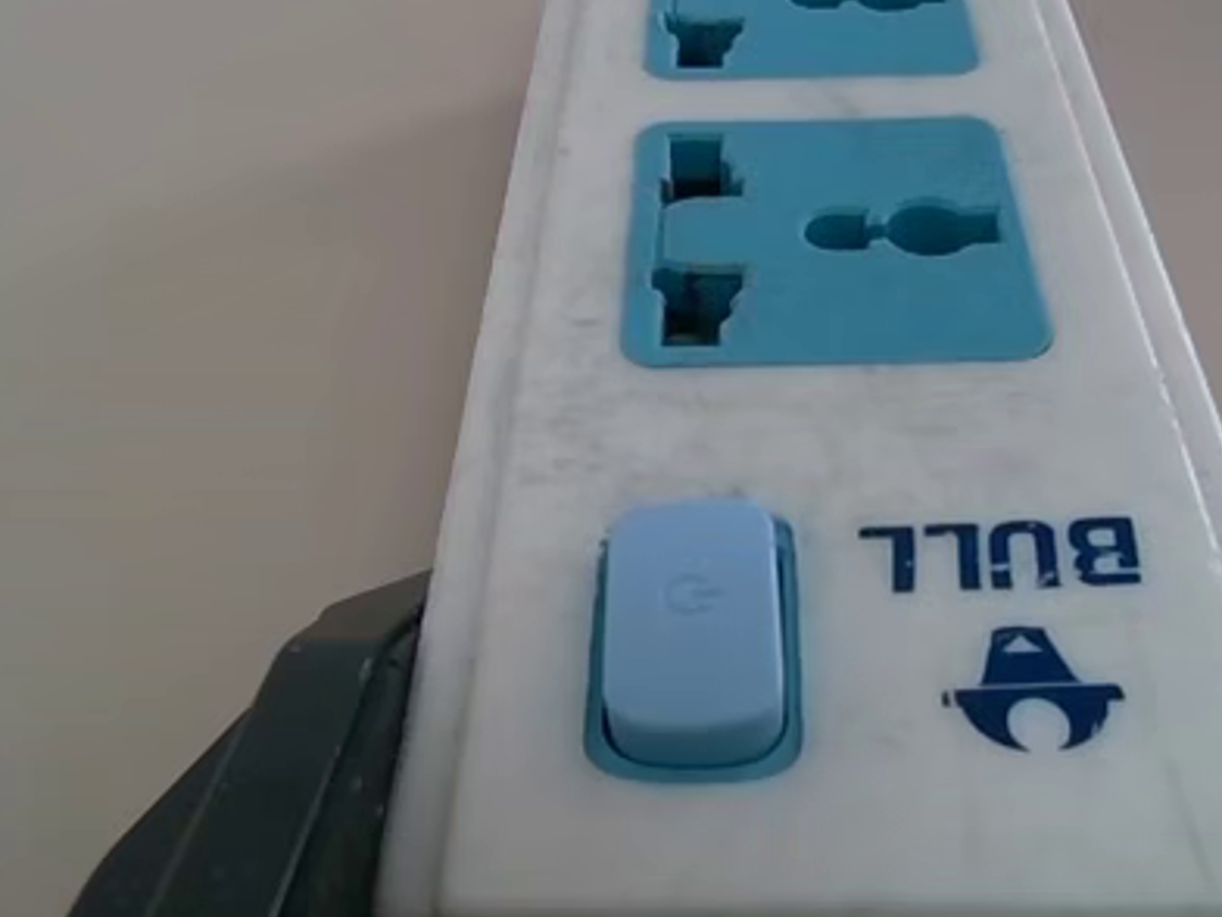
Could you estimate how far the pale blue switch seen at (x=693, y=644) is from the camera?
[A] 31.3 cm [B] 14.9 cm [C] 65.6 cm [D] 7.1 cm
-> D
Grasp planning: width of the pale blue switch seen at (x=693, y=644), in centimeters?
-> 1.1 cm
